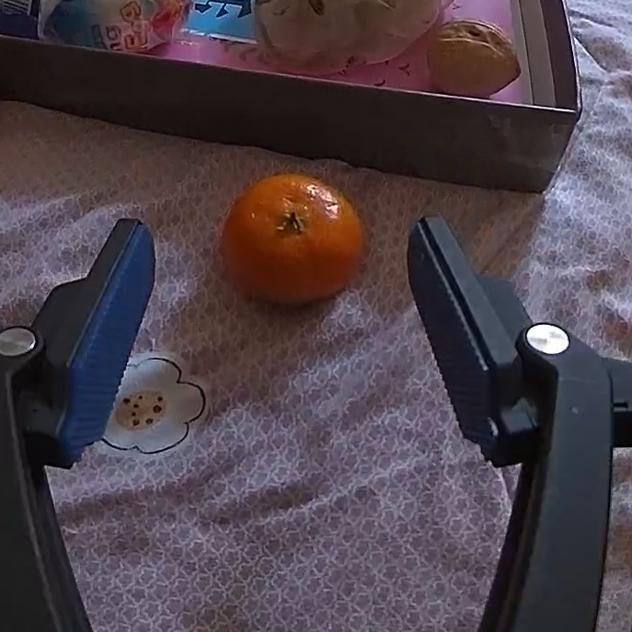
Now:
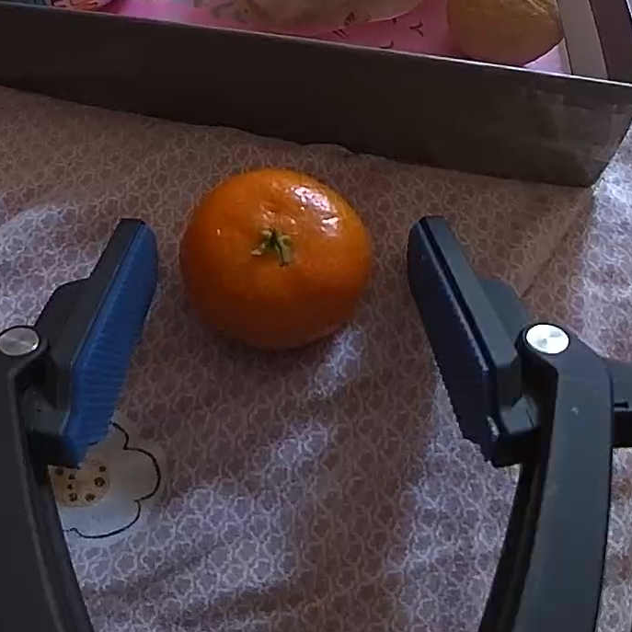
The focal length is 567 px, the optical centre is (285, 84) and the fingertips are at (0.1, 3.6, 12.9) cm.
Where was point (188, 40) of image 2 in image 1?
[221, 80]
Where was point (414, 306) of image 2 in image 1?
[410, 294]
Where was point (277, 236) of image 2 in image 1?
[294, 217]
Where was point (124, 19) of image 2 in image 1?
[168, 62]
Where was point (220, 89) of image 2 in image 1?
[249, 117]
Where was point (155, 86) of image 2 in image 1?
[197, 114]
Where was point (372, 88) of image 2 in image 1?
[365, 116]
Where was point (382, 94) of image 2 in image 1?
[373, 120]
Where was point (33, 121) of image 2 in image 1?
[96, 141]
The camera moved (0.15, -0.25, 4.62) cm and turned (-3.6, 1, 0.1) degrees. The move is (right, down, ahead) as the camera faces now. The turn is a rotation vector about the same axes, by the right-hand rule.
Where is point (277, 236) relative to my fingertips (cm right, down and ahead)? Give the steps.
Same point in image 1: (294, 217)
Lens distortion: small
Without the rotation = (294, 217) rotated by (3.6, -1, -0.1) degrees = (284, 180)
Disparity in y = 180 − 236 = -56 px
Pixels from centre = 180 − 84 = 96 px
Depth = (focal length × move down − pixels from centre × move ahead) ÷ disparity = (567 × (-0.25) − 96 × 4.62) ÷ (-56) = (-141.75 − 443.52) ÷ (-56) = -585.27 ÷ (-56) = 10.5 cm
Right of the camera = (x − centre x) × depth ÷ focal length = (277 − 285) × 10.5 ÷ 567 = -0.1 cm
Down from the camera = (y − centre y) × depth ÷ focal length = (236 − 84) × 10.5 ÷ 567 = 2.8 cm
Offset = (right, down, depth) − fingertips = (-0.1, 2.8, 10.5) − (0.1, 3.6, 12.9) = (-0.2, -0.8, -2.4) cm
Between the fingers? maybe
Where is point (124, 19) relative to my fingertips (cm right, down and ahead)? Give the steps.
Same point in image 1: (168, 62)
Lens distortion: too large to triangulate
Depth ≈ 14.1 cm
Right of the camera = (x − centre x) × depth ÷ focal length = (124 − 285) × 14.1 ÷ 567 = -4.0 cm
Down from the camera = (y − centre y) × depth ÷ focal length = (19 − 84) × 14.1 ÷ 567 = -1.6 cm
Offset = (right, down, depth) − fingertips = (-4.0, -1.6, 14.1) − (0.1, 3.6, 12.9) = (-4.1, -5.2, 1.2) cm
Between the fingers? no
